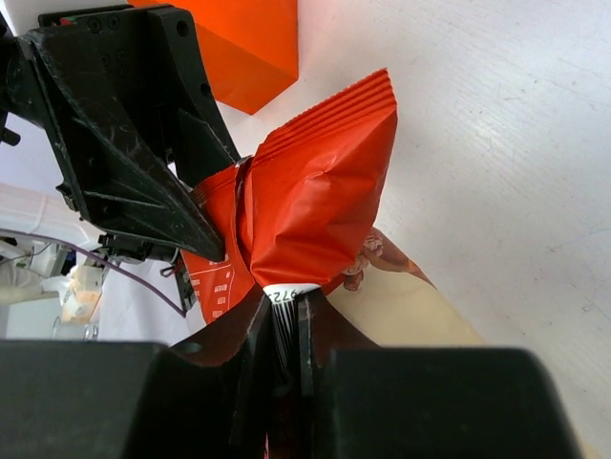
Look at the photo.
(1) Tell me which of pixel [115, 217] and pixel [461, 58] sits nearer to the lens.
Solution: pixel [115, 217]
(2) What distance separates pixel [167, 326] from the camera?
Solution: 681 mm
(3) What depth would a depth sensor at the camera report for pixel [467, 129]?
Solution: 301 mm
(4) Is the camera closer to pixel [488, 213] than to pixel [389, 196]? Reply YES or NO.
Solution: YES
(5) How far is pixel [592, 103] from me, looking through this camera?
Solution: 238 mm
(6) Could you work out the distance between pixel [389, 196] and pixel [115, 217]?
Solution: 233 mm
